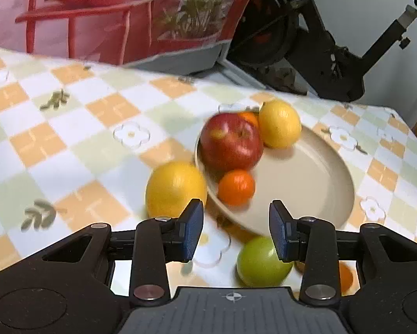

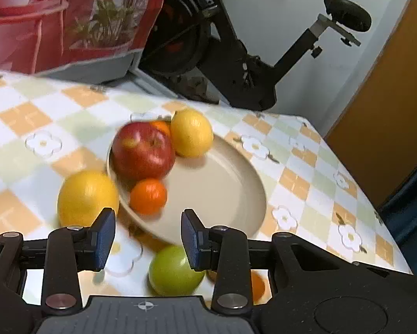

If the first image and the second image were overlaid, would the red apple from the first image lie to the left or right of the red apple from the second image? right
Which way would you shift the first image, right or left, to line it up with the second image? left
